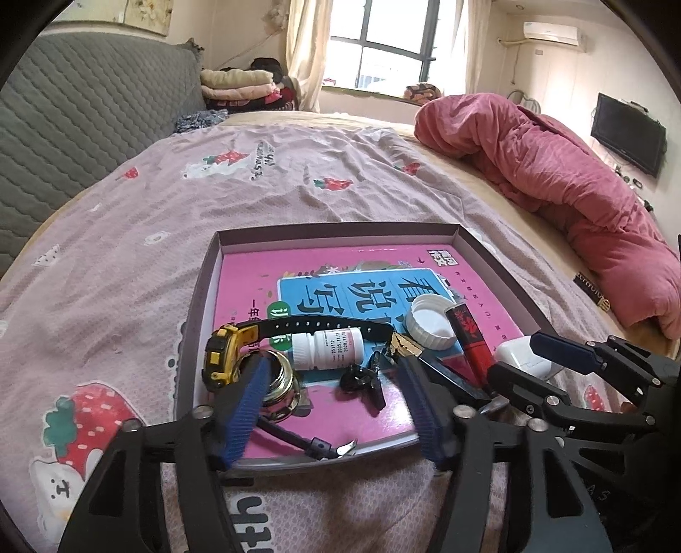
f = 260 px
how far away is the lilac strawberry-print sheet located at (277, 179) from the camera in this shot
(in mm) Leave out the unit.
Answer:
431
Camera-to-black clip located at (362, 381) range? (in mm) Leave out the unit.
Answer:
163
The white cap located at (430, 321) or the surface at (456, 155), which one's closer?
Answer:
white cap located at (430, 321)
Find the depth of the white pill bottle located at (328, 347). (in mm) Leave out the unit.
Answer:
165
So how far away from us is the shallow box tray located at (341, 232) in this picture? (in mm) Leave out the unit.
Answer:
289
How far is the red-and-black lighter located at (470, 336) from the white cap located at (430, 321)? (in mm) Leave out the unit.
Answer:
39
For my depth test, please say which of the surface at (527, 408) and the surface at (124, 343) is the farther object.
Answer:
surface at (124, 343)
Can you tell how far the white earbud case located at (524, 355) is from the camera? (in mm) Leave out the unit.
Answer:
172
